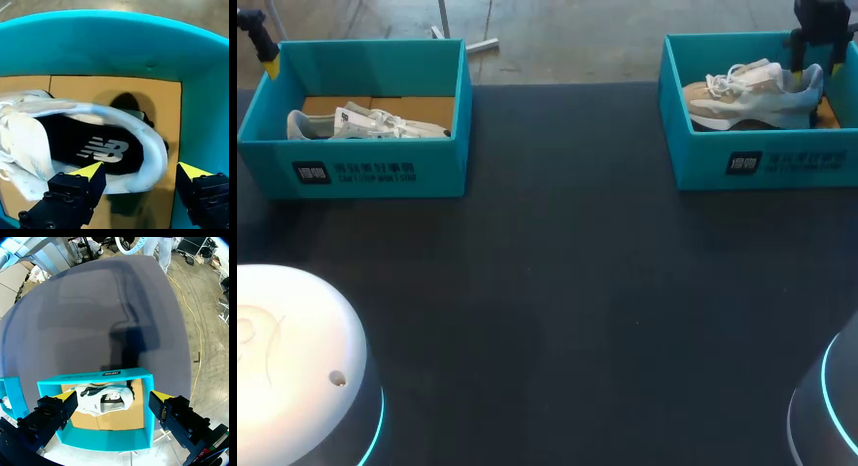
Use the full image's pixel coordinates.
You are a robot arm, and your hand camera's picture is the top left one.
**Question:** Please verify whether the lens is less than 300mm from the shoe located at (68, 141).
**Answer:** yes

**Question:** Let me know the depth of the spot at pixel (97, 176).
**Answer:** approximately 101mm

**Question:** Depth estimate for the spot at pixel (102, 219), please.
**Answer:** approximately 208mm

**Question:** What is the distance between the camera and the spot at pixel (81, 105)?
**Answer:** approximately 123mm

